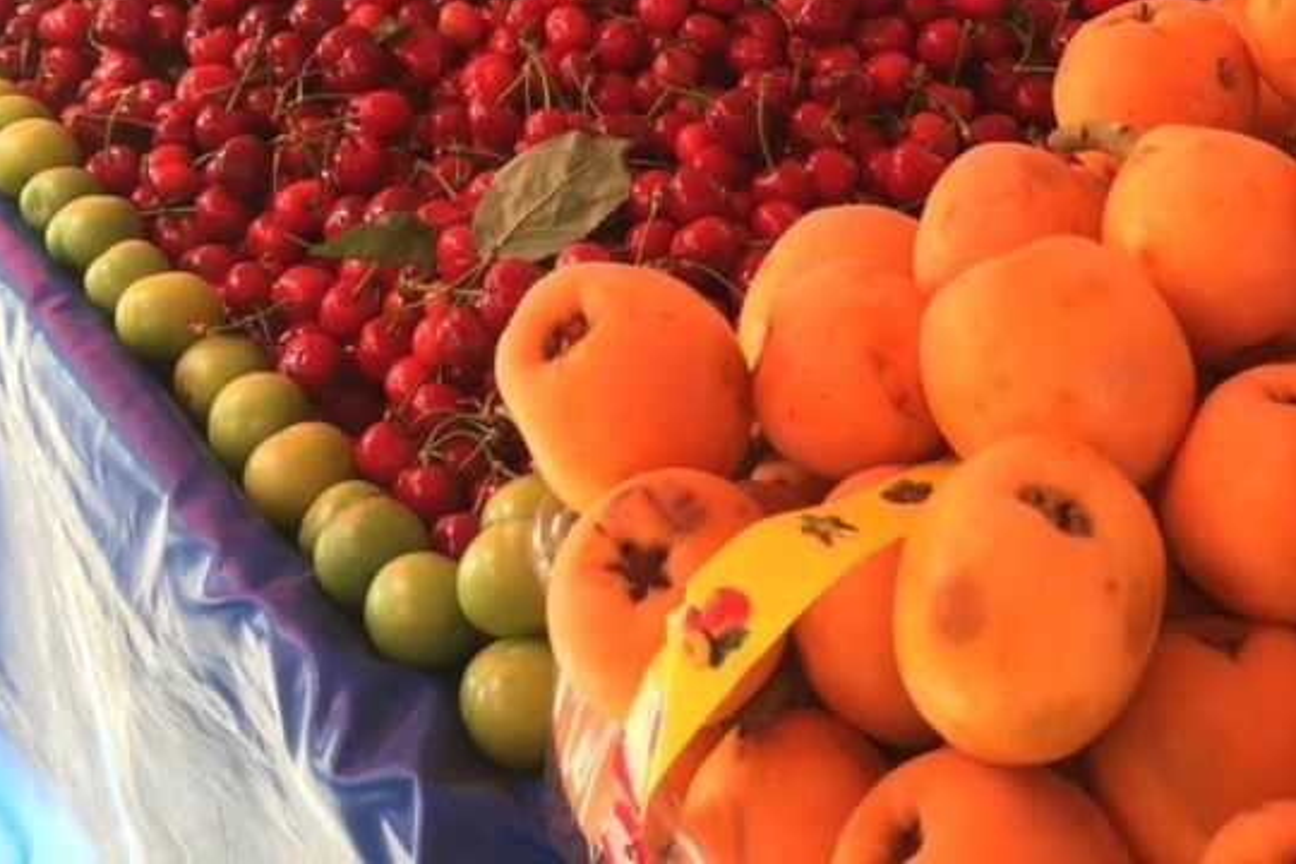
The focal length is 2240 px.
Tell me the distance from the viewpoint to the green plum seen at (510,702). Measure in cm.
50.1 cm
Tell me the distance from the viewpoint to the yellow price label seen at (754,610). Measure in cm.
36.2 cm
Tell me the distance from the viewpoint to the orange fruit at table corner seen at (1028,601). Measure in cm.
35.0 cm
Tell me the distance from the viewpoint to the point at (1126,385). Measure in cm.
37.3 cm
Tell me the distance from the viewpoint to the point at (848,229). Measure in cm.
45.0 cm
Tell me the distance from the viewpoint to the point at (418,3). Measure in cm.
70.4 cm
